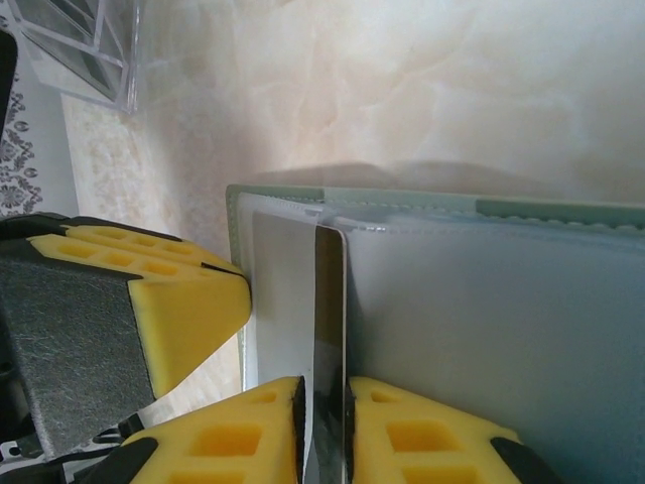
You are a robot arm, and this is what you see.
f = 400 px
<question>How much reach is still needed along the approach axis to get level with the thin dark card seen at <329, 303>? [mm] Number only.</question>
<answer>17</answer>
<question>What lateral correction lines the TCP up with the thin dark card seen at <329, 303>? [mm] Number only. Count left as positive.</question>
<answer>-1</answer>
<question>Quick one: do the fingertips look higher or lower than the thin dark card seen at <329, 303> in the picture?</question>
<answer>lower</answer>
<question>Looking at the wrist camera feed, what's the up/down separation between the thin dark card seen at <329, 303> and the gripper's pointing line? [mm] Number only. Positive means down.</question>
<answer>-15</answer>
